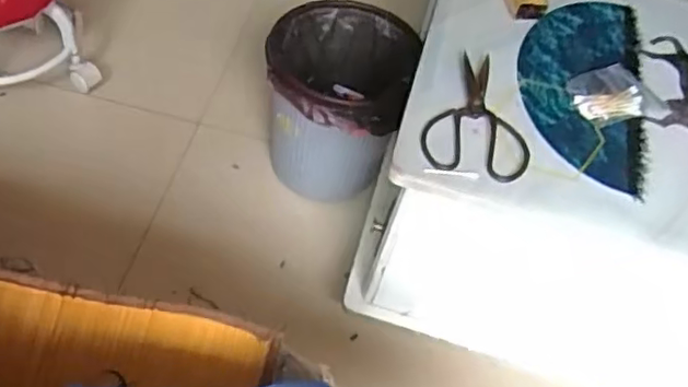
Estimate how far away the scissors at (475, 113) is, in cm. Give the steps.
Edges: (487, 55), (488, 176)
Real size across the line of sight ≈ 13.8 cm
Size in pixels = √((488 - 487)² + (176 - 55)²) = 121 px
Focal length ≈ 660 px
Distance from the camera = focal length × real size / size in pixels = 660 × 13.8 / 121 = 75.3 cm
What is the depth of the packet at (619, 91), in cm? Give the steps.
Edges: (573, 107), (665, 101)
Real size across the line of sight ≈ 11.1 cm
Size in pixels = √((665 - 573)² + (107 - 101)²) = 92 px
Distance from the camera = focal length × real size / size in pixels = 660 × 11.1 / 92 = 79.6 cm
